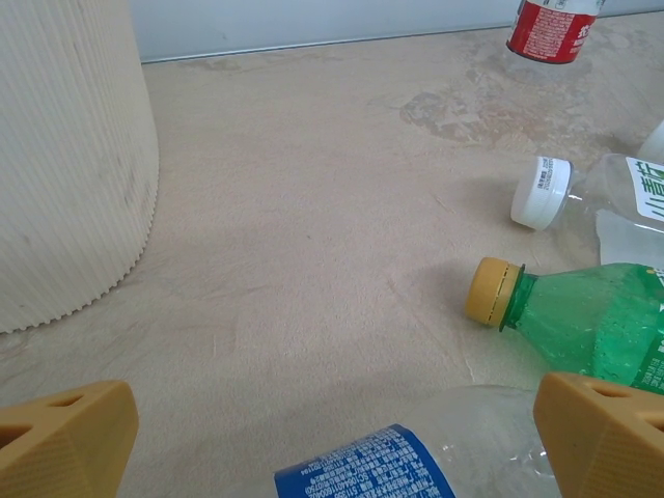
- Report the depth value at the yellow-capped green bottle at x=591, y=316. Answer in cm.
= 15.3
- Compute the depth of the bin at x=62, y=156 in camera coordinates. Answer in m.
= 0.143
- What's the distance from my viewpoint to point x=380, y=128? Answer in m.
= 0.310
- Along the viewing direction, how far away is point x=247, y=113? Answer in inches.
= 12.4
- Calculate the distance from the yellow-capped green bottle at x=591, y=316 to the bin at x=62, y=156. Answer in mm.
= 205
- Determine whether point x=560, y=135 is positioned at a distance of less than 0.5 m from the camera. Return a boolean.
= True
